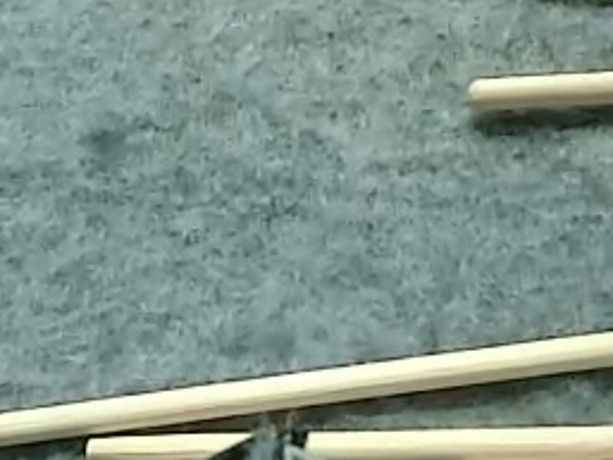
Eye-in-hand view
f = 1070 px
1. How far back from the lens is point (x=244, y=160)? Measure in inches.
7.9 in
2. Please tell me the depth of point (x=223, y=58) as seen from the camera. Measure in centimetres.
21.1 cm
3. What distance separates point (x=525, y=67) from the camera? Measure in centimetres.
20.1 cm
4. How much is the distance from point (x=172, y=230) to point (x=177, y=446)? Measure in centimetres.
4.2 cm
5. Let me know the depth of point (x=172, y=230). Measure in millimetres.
195 mm
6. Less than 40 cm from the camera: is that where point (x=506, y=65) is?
yes
